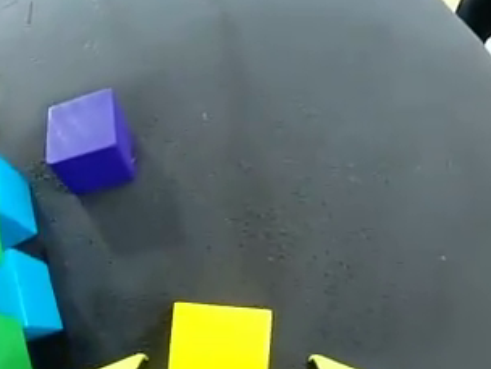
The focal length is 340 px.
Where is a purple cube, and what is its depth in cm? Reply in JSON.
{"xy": [91, 159], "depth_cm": 12.3}
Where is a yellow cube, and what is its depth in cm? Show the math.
Location: (220, 342)
Edge pixels: (169, 351), (269, 358)
Apparent size = sqrt((269 - 169)^2 + (358 - 351)^2) = 100 px
Real size: about 3.1 cm
Depth = focal length * real size / apparent size = 340 * 3.1 / 100 = 10.5 cm
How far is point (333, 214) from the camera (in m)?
0.144
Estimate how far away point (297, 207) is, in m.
0.145
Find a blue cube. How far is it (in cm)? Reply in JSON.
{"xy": [15, 217], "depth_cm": 12.2}
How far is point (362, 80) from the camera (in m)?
0.169
